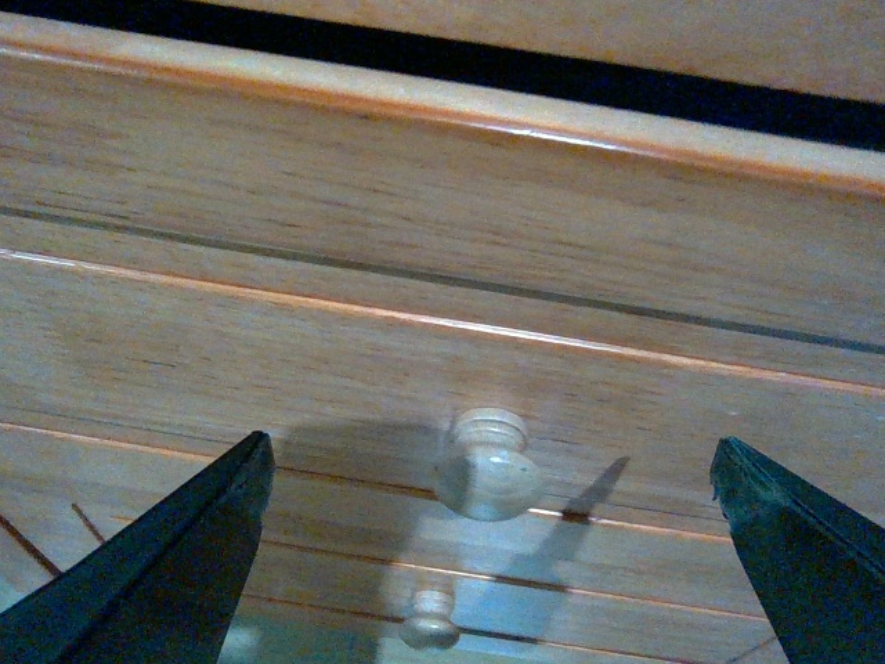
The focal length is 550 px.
fingertips—the knob at pixel <487, 469> distance? (in cm)
1.2 cm
